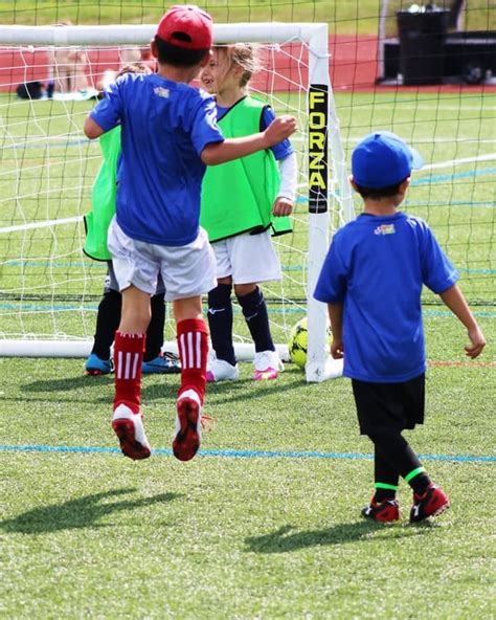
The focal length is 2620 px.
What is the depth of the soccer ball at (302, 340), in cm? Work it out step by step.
Edges: (328, 329), (301, 369)
True size ≈ 27.8 cm
Size in the image = √((328 − 301)² + (369 − 329)²) = 48 px
Depth = focal length × true size ÷ size in the image = 2620 × 27.8 ÷ 48 = 1517.4 cm
